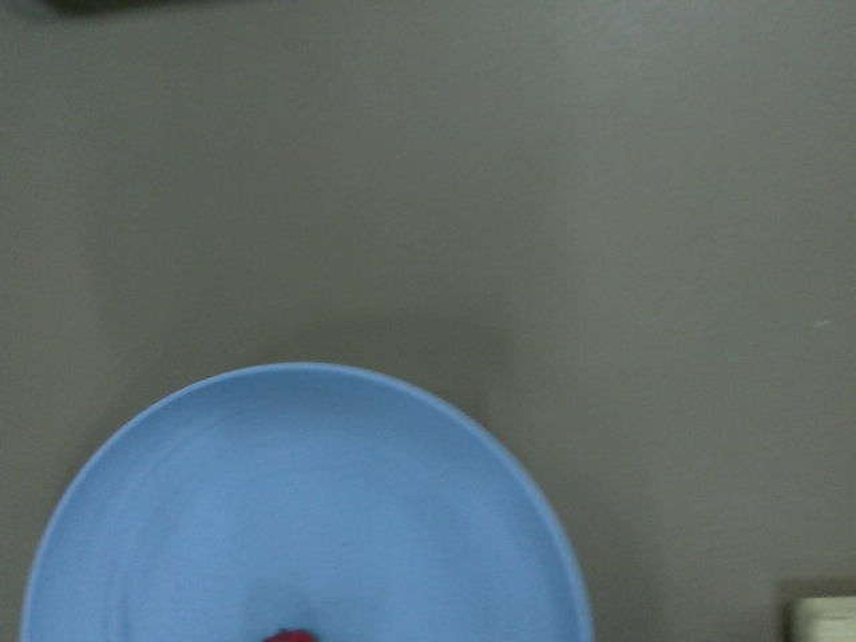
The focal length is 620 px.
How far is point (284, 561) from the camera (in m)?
0.26
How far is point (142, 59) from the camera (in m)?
0.27
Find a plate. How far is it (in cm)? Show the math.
Location: (309, 508)
Endpoints: (60, 502), (546, 502)
Apparent size = 546 - 60 = 486 px
True size ~ 18.9 cm
Distance from the camera = focal length * true size / apparent size = 620 * 18.9 / 486 = 24.1 cm
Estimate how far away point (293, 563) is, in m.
0.26
